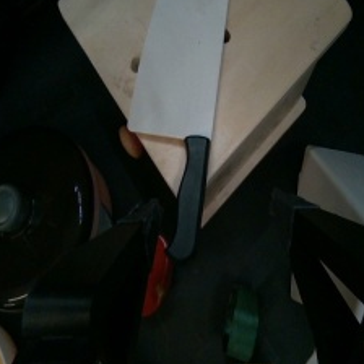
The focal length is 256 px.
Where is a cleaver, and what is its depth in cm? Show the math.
Pixel: (187, 93)
Opposite edges: (131, 105), (213, 115)
Size in the image = √((213 - 131)² + (115 - 105)²) = 83 px
True size ≈ 5.0 cm
Depth = focal length × true size / size in the image = 256 × 5.0 / 83 = 15.4 cm
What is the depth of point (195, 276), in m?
0.24
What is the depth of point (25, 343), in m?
0.07
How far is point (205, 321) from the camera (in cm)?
23.3
